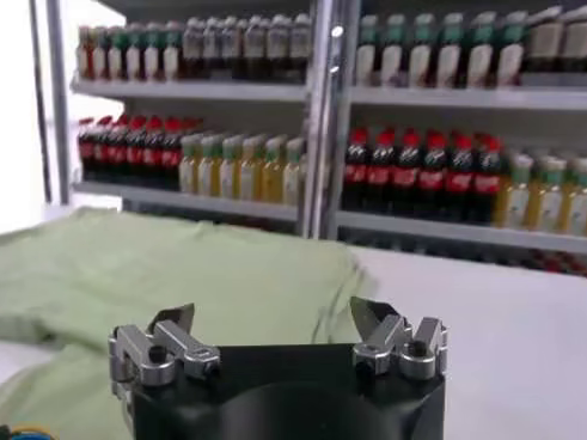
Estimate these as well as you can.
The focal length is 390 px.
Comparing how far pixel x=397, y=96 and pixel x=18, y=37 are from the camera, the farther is pixel x=18, y=37.
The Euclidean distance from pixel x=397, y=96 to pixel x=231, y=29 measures 40 cm.
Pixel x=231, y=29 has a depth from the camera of 89 cm.
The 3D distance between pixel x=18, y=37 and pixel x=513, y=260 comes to 266 cm.
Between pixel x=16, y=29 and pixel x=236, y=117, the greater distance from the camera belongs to pixel x=16, y=29.
